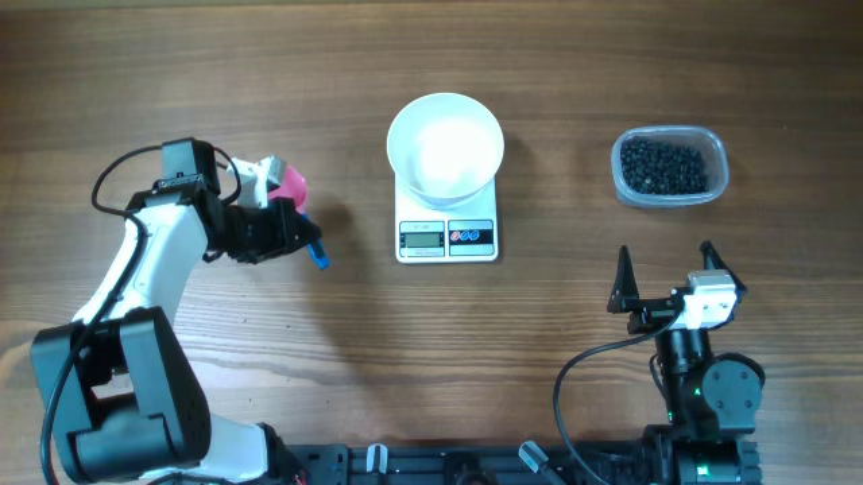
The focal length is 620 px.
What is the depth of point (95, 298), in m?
0.480
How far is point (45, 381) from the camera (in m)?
0.432
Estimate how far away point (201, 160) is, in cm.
71.3
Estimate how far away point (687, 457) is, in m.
0.633
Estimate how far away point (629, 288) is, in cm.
69.3
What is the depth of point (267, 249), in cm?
77.1
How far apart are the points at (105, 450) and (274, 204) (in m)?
0.382
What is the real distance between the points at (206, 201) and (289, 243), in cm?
14.0
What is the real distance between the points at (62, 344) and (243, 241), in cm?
31.5
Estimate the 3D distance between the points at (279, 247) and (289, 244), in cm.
1.3
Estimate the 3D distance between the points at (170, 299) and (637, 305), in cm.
48.4
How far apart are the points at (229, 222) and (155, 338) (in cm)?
30.2
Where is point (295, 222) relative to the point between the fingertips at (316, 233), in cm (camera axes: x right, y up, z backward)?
-2.1, 1.4, 3.3
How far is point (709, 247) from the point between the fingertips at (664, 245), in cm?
5.1
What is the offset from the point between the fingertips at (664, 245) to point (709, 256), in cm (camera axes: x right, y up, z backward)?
4.9, -1.3, 1.5
